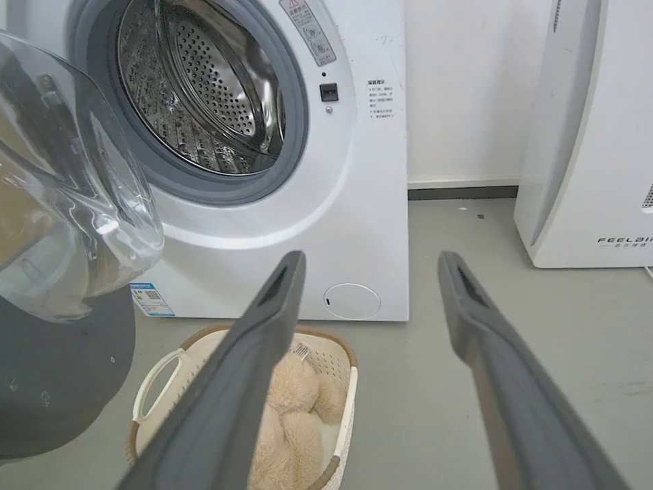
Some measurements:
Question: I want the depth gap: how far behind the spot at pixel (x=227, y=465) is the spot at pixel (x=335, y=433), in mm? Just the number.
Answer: 451

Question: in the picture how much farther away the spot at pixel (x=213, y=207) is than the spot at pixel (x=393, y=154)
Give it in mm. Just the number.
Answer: 149

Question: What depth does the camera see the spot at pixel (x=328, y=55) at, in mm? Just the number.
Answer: 405

